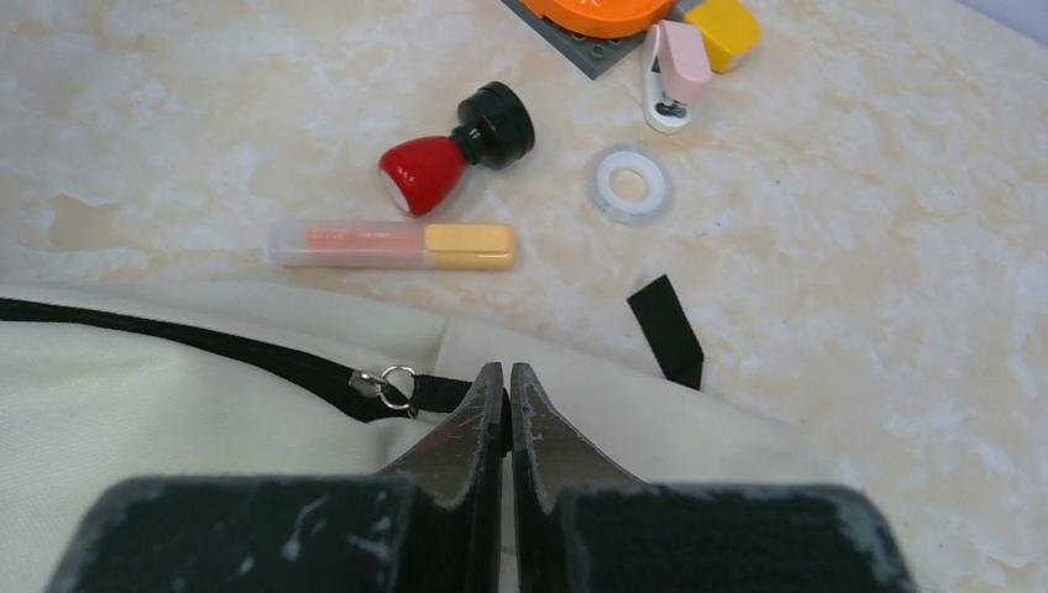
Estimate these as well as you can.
**Question:** Wedging a spacer between the yellow block at (729, 27) and the yellow cap at (464, 246), should it be placed just left or right of the yellow cap at (464, 246) in the image?
(A) left
(B) right
**Answer:** B

**Question:** Which way does the yellow cap at (464, 246) slide in the picture if it's pulled toward the yellow block at (729, 27), right or left?
(A) left
(B) right
**Answer:** B

**Question:** If fog creeps into the image from the top edge, which of the yellow block at (729, 27) or the yellow cap at (464, 246) is swallowed first?
(A) the yellow cap
(B) the yellow block
**Answer:** B

